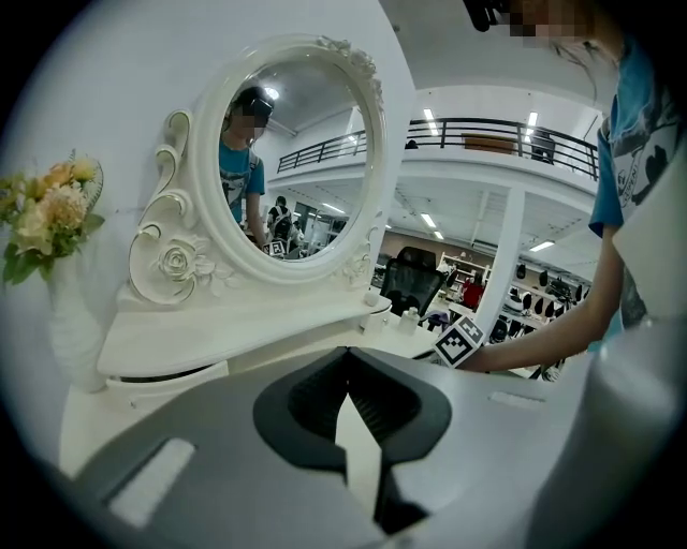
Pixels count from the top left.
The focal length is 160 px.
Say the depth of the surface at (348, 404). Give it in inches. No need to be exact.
10 inches
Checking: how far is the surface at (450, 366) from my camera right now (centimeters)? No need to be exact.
25 centimeters
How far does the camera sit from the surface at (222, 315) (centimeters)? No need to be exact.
26 centimeters
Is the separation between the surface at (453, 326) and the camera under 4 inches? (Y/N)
N
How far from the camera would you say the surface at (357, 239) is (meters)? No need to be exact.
0.53 meters
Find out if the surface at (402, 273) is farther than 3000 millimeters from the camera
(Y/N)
N
